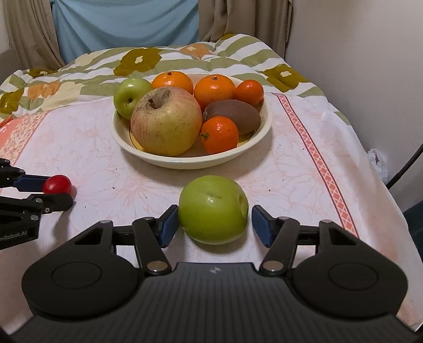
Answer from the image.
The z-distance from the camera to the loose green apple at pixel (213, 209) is 4.4 in.
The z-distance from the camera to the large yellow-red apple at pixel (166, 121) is 6.4 in.
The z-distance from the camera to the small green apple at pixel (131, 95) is 7.9 in.
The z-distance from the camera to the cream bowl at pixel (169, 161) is 6.5 in.
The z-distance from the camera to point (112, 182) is 7.4 in.
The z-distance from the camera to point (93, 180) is 7.4 in.
